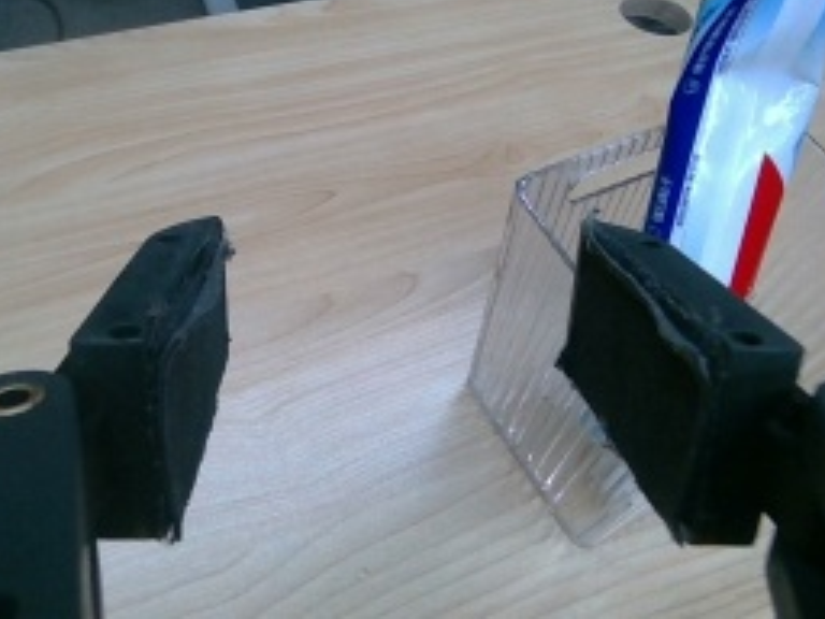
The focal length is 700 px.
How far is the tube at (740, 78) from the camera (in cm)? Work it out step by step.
Actual size ~ 4.3 cm
Endpoints: (685, 63), (818, 100)
Size in pixels = sqrt((818 - 685)**2 + (100 - 63)**2) = 138 px
Depth = focal length * actual size / size in pixels = 700 * 4.3 / 138 = 21.8 cm
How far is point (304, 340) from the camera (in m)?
0.306
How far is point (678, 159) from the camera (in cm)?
22.1
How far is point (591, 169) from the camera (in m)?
0.226
